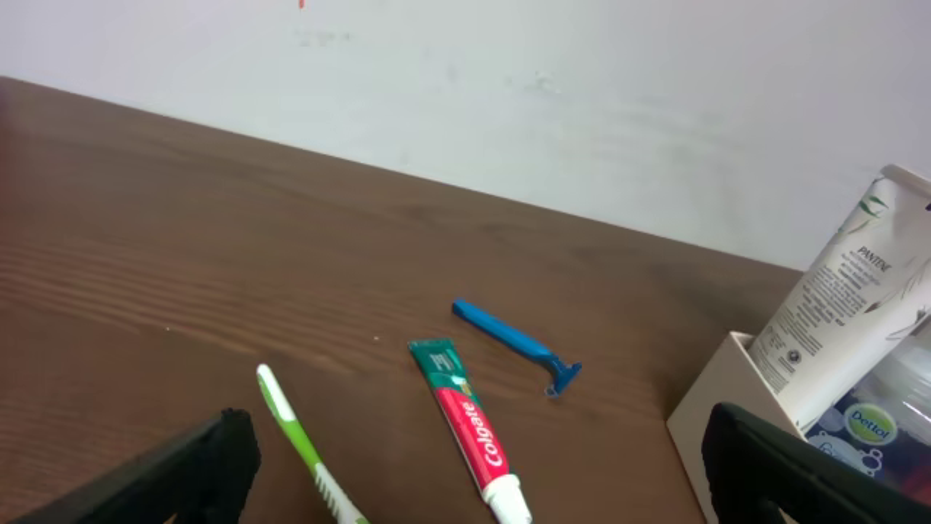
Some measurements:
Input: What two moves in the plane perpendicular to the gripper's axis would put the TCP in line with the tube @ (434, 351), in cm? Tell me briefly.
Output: The gripper should go 2.5 cm left and 13.1 cm down.
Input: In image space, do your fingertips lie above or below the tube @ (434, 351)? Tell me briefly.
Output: In the frame, the fingertips are below the tube @ (434, 351).
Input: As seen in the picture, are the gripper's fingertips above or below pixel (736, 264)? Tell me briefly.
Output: In the picture, the gripper's fingertips are below pixel (736, 264).
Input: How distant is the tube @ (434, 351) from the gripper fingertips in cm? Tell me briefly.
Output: It measures 24.2 cm.
